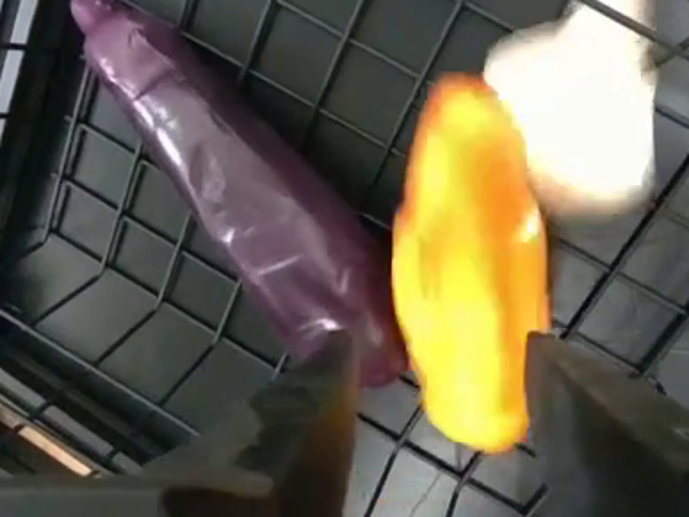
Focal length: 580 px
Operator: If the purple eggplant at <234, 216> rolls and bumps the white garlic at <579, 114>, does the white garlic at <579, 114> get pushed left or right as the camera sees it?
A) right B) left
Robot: A
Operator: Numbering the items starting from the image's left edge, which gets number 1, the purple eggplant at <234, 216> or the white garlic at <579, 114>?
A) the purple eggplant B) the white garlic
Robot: A
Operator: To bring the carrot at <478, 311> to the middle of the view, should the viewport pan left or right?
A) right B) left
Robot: A
